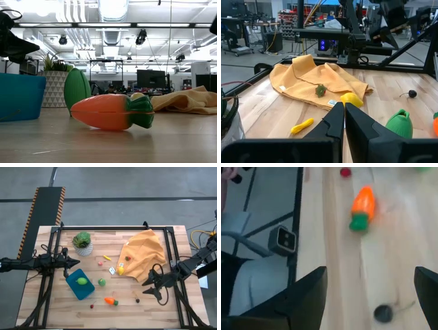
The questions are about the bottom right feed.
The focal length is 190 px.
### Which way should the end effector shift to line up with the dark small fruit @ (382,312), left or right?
right

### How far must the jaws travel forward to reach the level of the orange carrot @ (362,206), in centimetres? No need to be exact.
around 22 centimetres

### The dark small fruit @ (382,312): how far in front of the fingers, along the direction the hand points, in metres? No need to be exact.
around 0.10 metres

